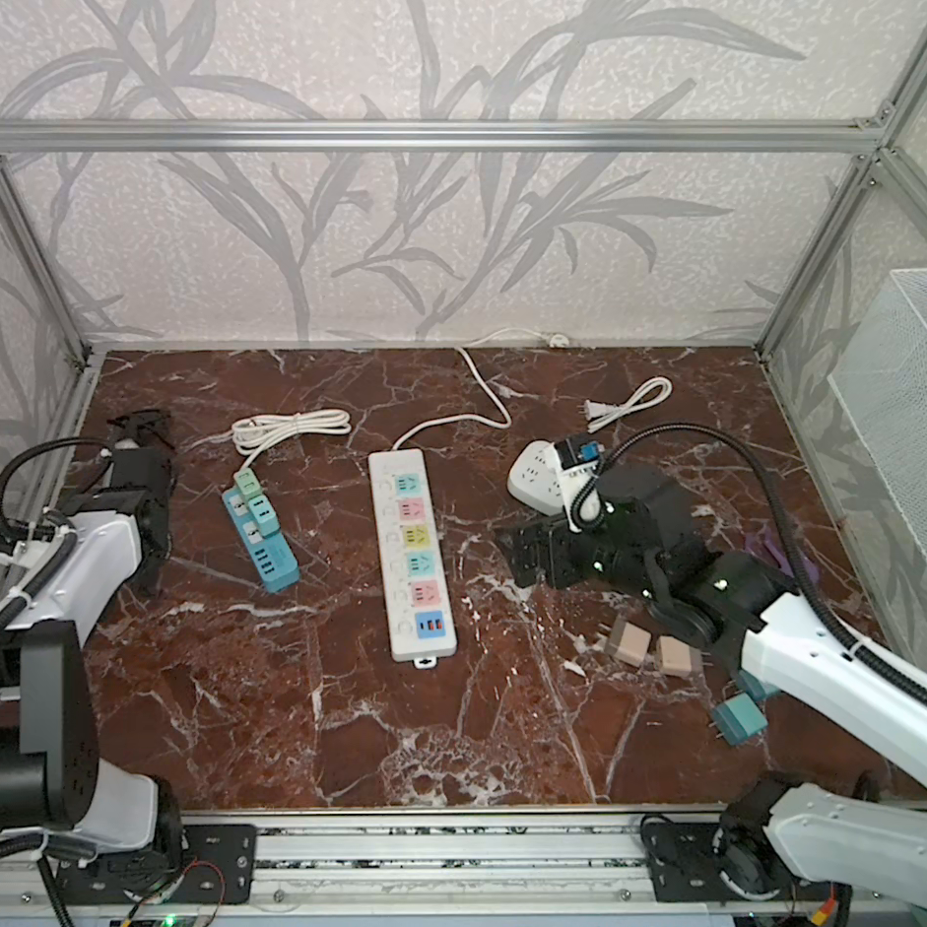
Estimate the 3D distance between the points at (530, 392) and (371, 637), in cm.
48.7
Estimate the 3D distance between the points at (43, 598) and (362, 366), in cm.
77.5
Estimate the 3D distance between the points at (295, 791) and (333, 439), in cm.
49.4
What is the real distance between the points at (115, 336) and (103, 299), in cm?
8.6
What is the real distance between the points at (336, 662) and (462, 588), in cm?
19.1
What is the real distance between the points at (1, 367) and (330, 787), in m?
0.750
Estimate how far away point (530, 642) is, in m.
0.917
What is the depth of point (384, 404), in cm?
117.7
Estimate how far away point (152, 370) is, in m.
1.223
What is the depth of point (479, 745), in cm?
83.9
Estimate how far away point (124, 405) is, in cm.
117.7
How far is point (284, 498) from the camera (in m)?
1.059
